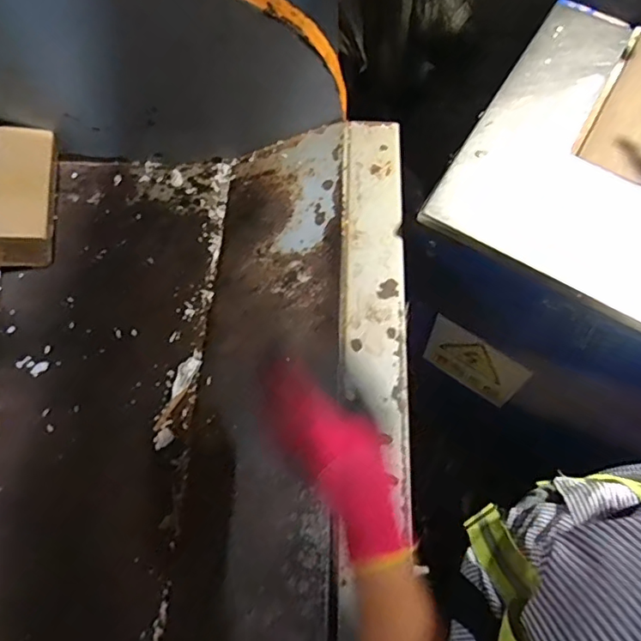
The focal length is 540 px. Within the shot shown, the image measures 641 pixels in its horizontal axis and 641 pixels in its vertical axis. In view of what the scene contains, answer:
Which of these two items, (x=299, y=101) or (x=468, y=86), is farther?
(x=468, y=86)

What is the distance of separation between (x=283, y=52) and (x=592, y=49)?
39.3 centimetres

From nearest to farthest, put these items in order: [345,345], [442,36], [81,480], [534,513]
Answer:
[534,513] → [345,345] → [81,480] → [442,36]

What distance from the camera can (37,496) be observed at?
61.6 centimetres

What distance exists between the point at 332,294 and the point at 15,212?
405 millimetres

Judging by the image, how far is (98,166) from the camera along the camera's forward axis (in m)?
0.780

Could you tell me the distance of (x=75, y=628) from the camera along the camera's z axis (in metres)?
0.568

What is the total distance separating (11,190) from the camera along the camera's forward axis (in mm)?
659

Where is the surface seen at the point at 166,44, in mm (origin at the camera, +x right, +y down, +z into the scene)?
(-178, -319, 596)

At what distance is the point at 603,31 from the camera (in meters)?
0.656

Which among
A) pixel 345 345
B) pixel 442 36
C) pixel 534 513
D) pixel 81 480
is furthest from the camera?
pixel 442 36

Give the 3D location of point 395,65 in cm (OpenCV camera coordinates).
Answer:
(24.3, -82.9, 167.0)

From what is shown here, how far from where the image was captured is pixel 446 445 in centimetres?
94.6

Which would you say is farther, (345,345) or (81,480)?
(81,480)

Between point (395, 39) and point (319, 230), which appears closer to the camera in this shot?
point (319, 230)

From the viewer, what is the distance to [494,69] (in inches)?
63.07

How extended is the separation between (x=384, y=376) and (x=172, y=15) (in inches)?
17.61

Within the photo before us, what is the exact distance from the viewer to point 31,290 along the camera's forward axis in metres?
0.707

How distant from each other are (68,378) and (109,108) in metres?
0.346

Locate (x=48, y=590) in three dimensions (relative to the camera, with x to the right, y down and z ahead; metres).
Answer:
(-0.275, 0.271, 0.584)

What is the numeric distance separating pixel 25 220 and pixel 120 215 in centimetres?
12.1

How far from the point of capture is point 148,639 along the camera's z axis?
56.1 cm

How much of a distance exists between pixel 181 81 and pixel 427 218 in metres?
0.352
